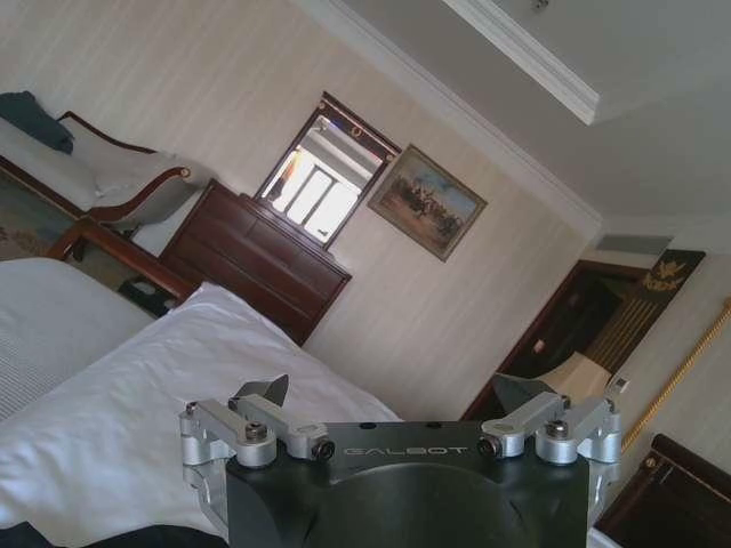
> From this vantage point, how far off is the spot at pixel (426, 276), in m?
3.68 meters
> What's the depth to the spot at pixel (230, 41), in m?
3.28 meters
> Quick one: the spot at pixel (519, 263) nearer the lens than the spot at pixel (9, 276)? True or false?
false
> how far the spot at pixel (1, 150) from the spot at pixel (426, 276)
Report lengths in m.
2.90 meters
